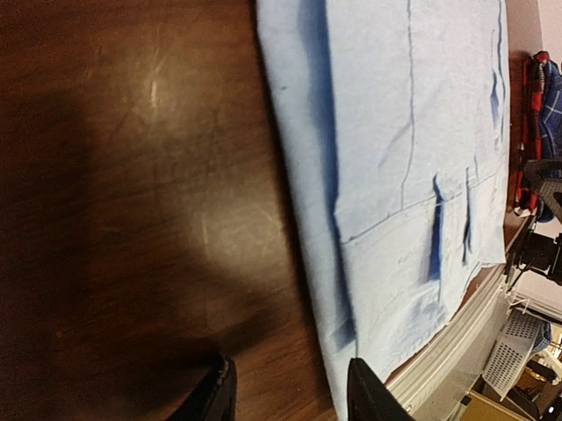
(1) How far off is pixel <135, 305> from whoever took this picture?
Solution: About 72 millimeters
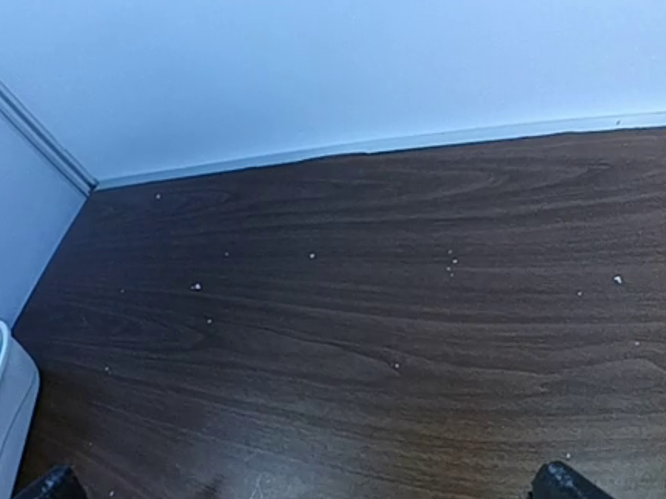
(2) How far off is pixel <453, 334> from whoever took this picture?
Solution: About 393 millimeters
